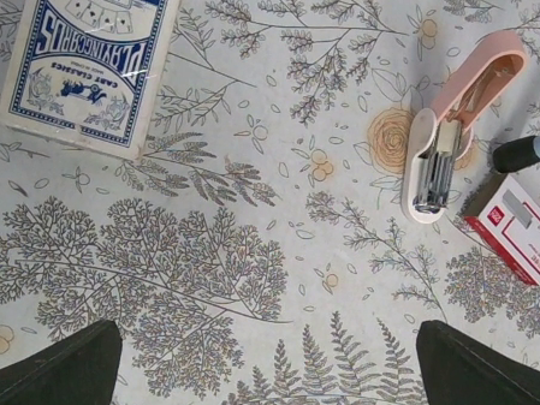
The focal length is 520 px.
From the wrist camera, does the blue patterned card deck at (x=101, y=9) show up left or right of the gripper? left
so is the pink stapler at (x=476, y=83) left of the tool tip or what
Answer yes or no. no
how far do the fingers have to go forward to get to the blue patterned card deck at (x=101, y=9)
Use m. 0.164m
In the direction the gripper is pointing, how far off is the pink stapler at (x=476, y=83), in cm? 16.3cm
